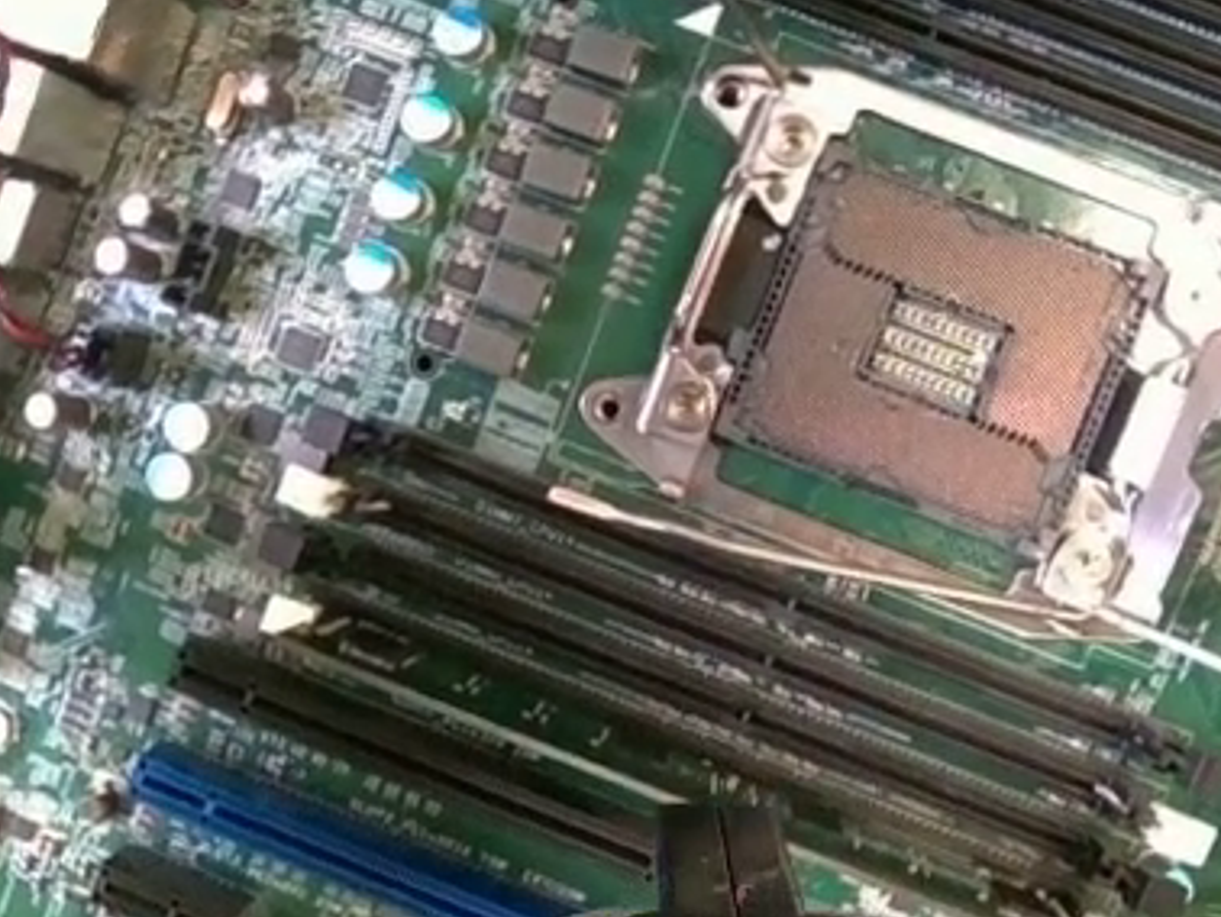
A gripper closing on the CPU socket at [915, 327] needs an opening of about 6 centimeters.
